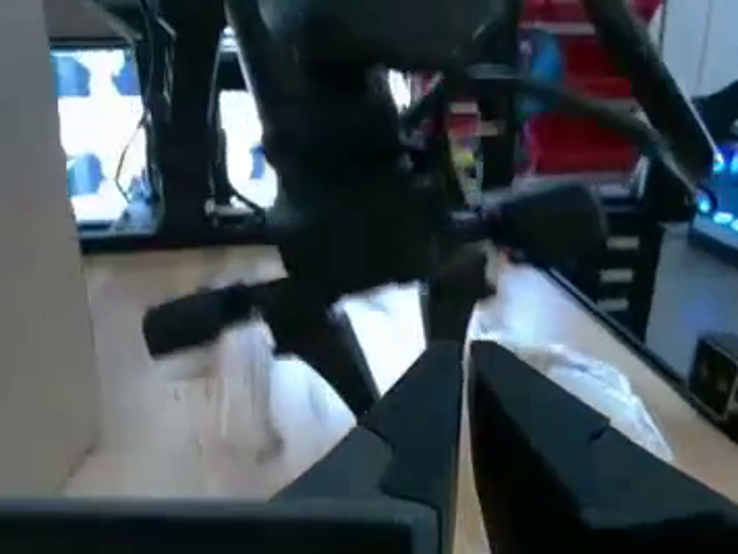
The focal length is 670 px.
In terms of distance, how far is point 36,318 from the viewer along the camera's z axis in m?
0.341

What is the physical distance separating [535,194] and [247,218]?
55.6cm

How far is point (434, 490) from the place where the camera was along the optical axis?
6.3 centimetres

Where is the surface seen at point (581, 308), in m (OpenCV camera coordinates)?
(0.190, 0.028, 0.591)

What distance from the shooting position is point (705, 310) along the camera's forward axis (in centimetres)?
208.4

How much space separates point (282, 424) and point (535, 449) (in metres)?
0.380

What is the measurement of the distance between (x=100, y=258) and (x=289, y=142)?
55.4 cm

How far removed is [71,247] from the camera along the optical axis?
1.219 feet

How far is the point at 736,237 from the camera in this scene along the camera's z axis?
2.430 meters

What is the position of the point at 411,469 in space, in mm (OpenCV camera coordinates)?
(4, 19, 66)

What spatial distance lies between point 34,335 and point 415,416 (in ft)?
1.025

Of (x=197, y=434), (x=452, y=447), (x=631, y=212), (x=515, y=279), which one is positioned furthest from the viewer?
(x=631, y=212)

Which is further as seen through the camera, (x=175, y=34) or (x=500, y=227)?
(x=175, y=34)

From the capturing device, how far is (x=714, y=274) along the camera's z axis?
234.1 cm

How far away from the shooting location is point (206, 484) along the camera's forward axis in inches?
15.01

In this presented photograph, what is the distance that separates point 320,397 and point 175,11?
1.013 ft

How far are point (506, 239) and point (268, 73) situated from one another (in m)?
0.111

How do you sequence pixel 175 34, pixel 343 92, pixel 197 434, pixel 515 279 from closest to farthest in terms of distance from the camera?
pixel 343 92, pixel 197 434, pixel 175 34, pixel 515 279

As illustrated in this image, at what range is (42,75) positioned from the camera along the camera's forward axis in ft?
1.081

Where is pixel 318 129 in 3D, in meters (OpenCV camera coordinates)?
(-0.018, -0.054, 0.246)

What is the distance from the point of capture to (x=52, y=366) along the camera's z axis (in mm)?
361

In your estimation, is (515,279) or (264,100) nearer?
(264,100)

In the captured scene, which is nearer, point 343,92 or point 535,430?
point 535,430
